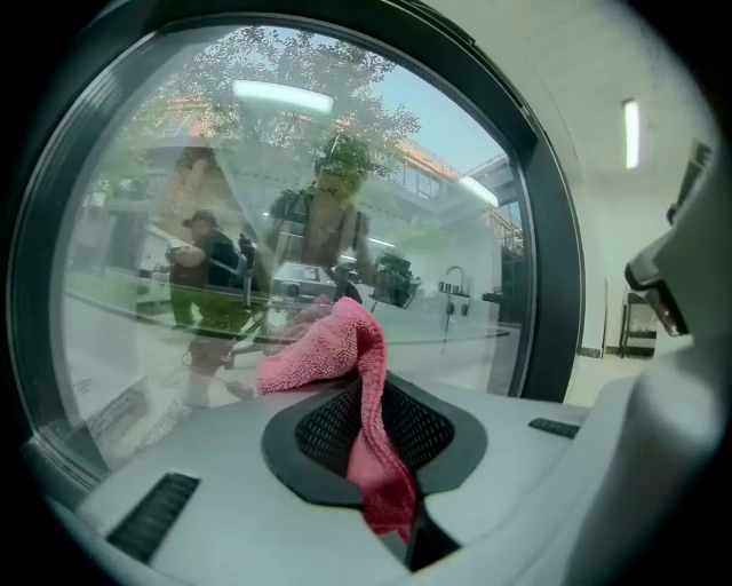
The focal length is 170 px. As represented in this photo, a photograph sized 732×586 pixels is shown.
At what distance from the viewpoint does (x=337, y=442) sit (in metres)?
0.074

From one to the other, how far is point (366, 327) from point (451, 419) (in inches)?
2.49

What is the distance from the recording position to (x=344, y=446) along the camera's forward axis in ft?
0.261

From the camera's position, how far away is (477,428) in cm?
4.5

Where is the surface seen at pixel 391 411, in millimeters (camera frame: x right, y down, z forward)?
(14, 68, 84)

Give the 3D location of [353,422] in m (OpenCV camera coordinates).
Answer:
(-0.008, 0.080, 0.089)

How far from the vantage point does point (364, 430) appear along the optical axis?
0.088 meters

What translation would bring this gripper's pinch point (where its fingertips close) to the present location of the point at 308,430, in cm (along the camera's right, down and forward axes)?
(-3.3, 0.6, -5.2)

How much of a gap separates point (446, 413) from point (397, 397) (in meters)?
0.031

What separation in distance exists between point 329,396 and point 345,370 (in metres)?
0.023

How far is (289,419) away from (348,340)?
0.051m

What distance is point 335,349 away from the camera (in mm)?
95

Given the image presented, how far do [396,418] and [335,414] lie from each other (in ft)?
0.107

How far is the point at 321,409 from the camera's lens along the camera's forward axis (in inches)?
2.66

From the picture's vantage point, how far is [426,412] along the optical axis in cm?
6.4

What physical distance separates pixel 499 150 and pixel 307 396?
24.44 inches

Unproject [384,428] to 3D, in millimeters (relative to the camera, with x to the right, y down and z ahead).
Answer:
(11, 86, 89)

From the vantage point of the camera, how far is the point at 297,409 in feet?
0.205

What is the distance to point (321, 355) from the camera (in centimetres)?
9.3
